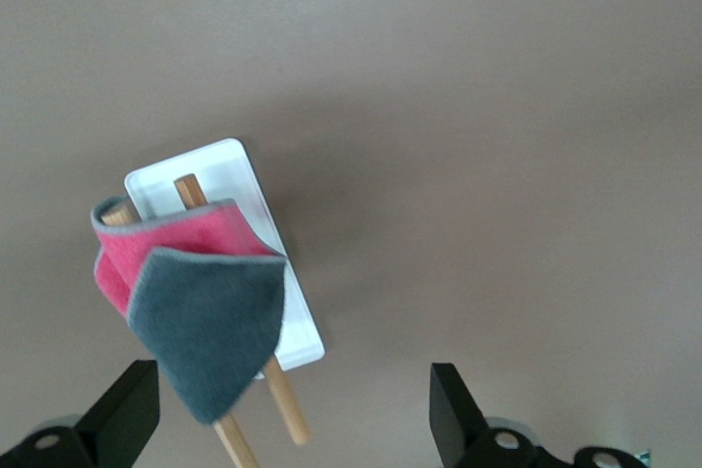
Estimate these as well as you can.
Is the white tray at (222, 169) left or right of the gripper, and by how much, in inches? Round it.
left by 3 in

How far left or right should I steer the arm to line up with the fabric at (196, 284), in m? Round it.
left by 0.07 m

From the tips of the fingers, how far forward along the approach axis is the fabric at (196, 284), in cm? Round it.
13 cm

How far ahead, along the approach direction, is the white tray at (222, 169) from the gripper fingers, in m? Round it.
0.24 m

